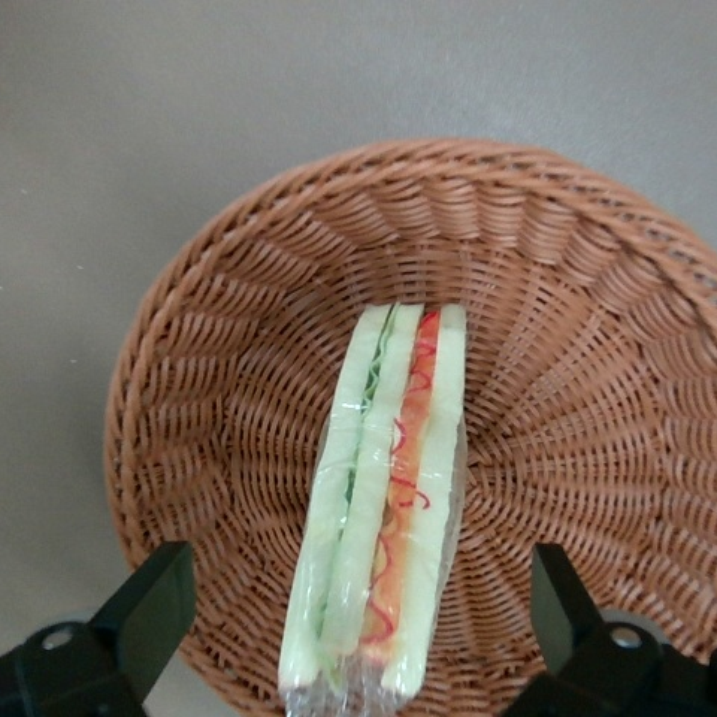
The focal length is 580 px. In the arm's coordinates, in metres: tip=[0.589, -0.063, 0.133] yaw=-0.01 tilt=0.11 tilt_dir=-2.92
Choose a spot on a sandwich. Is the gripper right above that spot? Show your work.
Sandwich: pixel (381, 499)
Where the gripper would land: (387, 492)
Offset right in the image ≈ -0.002 m
Offset up in the image ≈ -0.002 m
Image right, in the arm's axes = (cos(yaw), sin(yaw)) = (cos(-0.01), sin(-0.01)) = (1.000, -0.010)
Image up, in the arm's axes = (-sin(yaw), cos(yaw)) = (0.010, 1.000)
Move = offset right × image right + offset up × image up = -0.002 × (1.000, -0.010) + (-0.002) × (0.010, 1.000) = (-0.002, -0.002) m
New position = tip + move = (0.589, -0.063) + (-0.002, -0.002) = (0.587, -0.065) m
Distance to move = √((-0.002)² + (-0.002)²) = 0.003 m
Lined up (within 0.02 m)? 0.003 < 0.02, so yes
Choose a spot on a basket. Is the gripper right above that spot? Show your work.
Basket: pixel (631, 344)
Where the gripper would land: (387, 492)
Offset right in the image ≈ 0.103 m
Offset up in the image ≈ 0.041 m
Image right, in the arm's axes = (cos(yaw), sin(yaw)) = (cos(-0.01), sin(-0.01)) = (1.000, -0.010)
Image up, in the arm's axes = (-sin(yaw), cos(yaw)) = (0.010, 1.000)
Move = offset right × image right + offset up × image up = 0.103 × (1.000, -0.010) + 0.041 × (0.010, 1.000) = (0.103, 0.040) m
New position = tip + move = (0.589, -0.063) + (0.103, 0.040) = (0.692, -0.023) m
Distance to move = √(0.103² + 0.040²) = 0.110 m
Lined up (within 0.02 m)? 0.110 ≥ 0.02, so no
